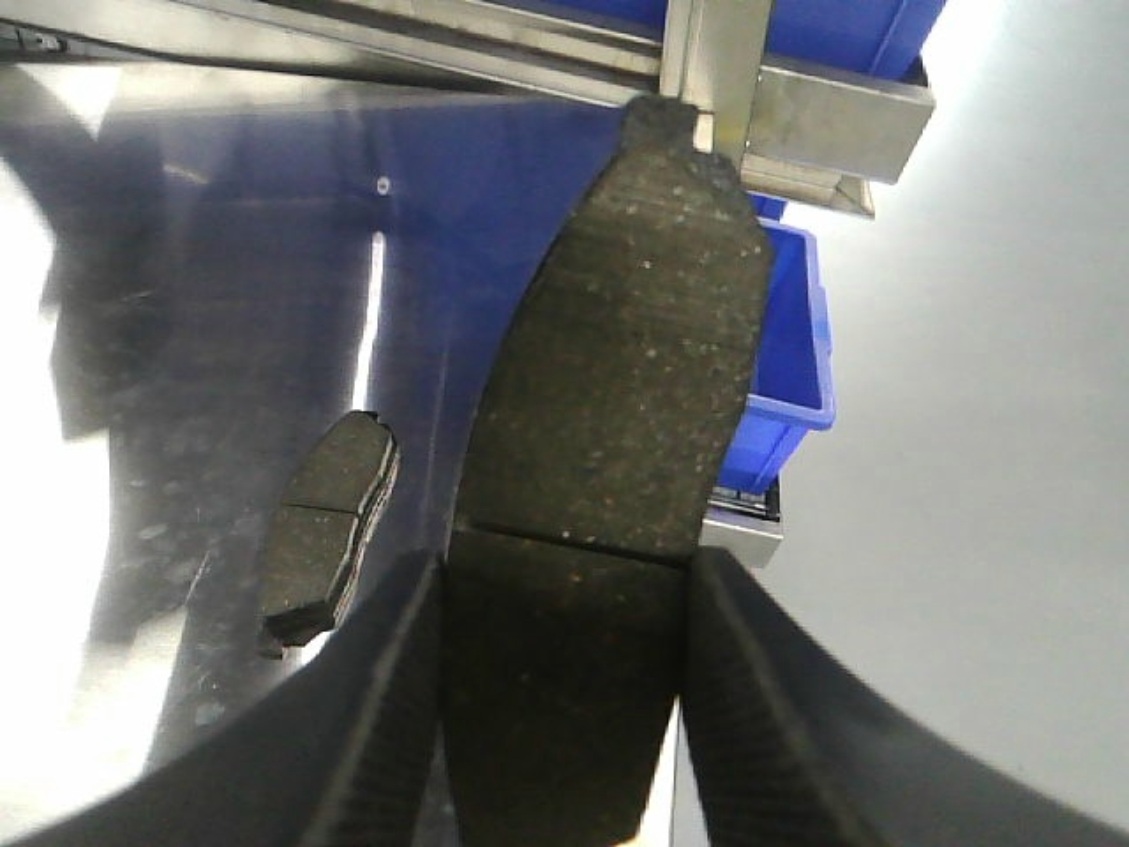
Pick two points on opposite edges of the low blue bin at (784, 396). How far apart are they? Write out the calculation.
Actual size ≈ 34.8 cm
Edge pixels: (770, 485), (812, 236)
Size in pixels = sqrt((812 - 770)^2 + (485 - 236)^2) = 253 px
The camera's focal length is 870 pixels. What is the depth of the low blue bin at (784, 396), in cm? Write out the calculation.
Distance from the camera = focal length * actual size / size in pixels = 870 * 34.8 / 253 = 119.7 cm
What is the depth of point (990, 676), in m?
1.253
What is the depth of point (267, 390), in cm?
40.9
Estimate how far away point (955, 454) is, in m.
1.529
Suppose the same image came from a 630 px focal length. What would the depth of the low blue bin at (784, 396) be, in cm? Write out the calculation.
Distance from the camera = focal length * actual size / size in pixels = 630 * 34.8 / 253 = 86.7 cm
